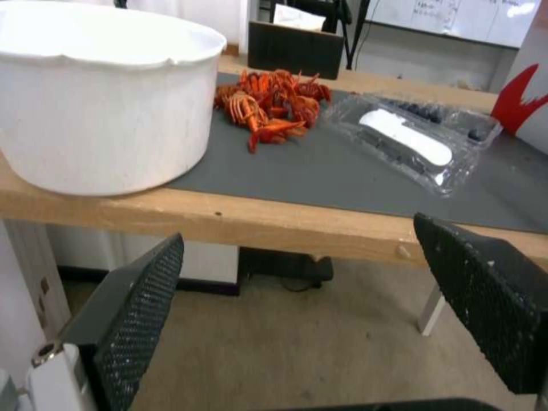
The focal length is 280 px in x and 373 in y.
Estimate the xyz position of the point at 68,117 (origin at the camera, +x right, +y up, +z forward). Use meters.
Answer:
(-0.144, 0.048, 0.195)

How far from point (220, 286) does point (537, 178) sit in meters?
1.03

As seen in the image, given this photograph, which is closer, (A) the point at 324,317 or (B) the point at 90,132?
(B) the point at 90,132

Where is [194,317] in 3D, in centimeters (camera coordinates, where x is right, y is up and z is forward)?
(-31.1, -32.8, 110.4)

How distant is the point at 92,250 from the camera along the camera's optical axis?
3.504 feet

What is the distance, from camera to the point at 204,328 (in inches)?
42.24

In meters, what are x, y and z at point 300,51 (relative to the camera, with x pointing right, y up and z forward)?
(0.067, 0.280, 0.664)

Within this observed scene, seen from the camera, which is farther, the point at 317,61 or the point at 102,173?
the point at 317,61

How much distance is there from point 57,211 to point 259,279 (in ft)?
3.55

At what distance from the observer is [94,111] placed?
19.6cm

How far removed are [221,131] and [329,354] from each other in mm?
898

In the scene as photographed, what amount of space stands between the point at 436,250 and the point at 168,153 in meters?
0.22

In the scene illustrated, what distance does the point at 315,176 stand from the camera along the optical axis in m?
0.31

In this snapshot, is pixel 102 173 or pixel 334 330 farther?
pixel 334 330

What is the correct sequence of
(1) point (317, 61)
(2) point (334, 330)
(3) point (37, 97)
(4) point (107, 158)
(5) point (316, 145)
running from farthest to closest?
1. (2) point (334, 330)
2. (1) point (317, 61)
3. (5) point (316, 145)
4. (4) point (107, 158)
5. (3) point (37, 97)

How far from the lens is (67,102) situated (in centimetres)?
18.8

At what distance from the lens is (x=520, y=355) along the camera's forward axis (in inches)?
2.70

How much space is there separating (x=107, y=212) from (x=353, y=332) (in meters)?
1.09

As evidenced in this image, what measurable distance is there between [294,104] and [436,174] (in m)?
0.21

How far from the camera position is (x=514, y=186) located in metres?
0.35

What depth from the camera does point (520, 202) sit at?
321 millimetres

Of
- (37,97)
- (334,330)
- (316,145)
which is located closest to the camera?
(37,97)

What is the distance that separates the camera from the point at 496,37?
250.8cm
